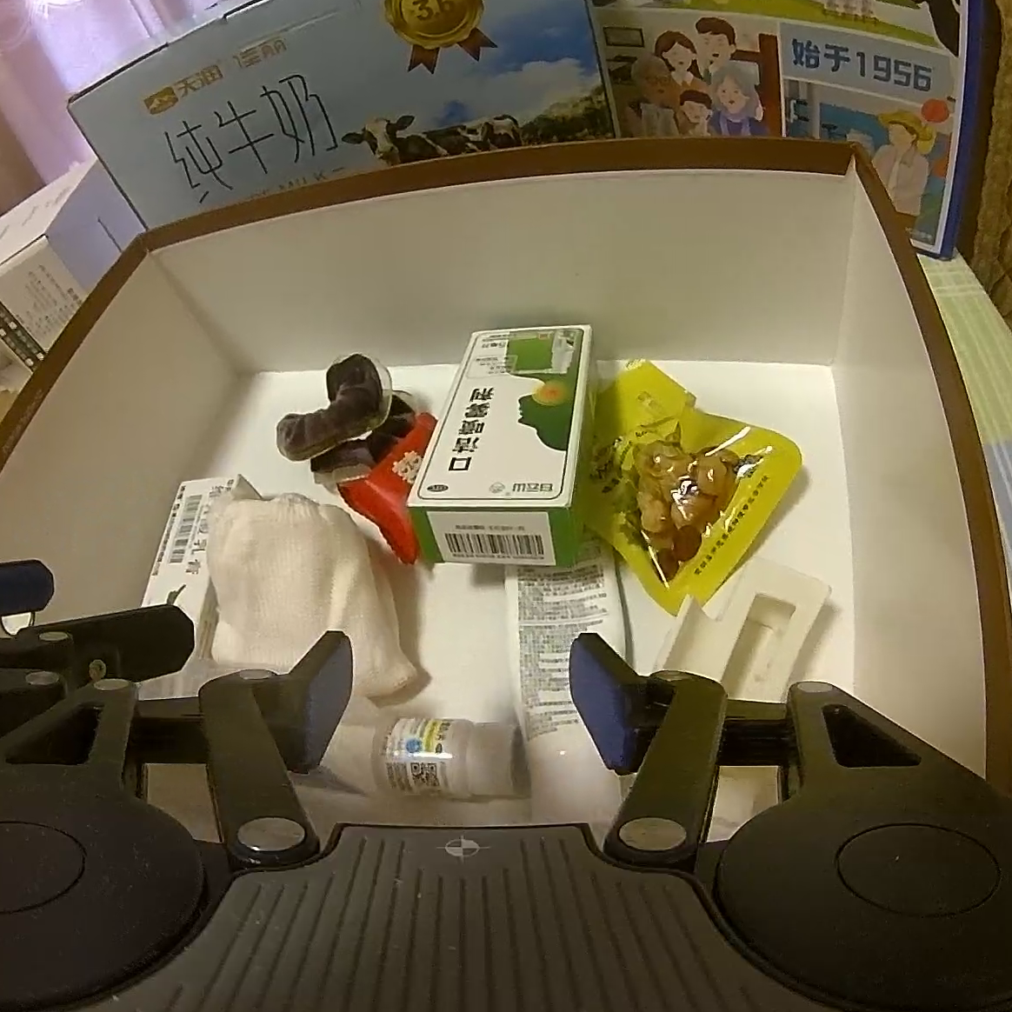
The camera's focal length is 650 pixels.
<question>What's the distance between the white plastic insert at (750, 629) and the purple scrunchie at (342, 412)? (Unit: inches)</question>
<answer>7.5 in</answer>
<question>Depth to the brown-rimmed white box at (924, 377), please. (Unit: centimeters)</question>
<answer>13.8 cm</answer>
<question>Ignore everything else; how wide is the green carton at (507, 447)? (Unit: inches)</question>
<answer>2.3 in</answer>
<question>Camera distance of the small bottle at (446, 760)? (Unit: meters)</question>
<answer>0.201 m</answer>
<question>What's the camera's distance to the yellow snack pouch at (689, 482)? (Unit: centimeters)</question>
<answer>23.5 cm</answer>
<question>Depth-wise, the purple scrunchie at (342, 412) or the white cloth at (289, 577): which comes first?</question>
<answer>the white cloth</answer>
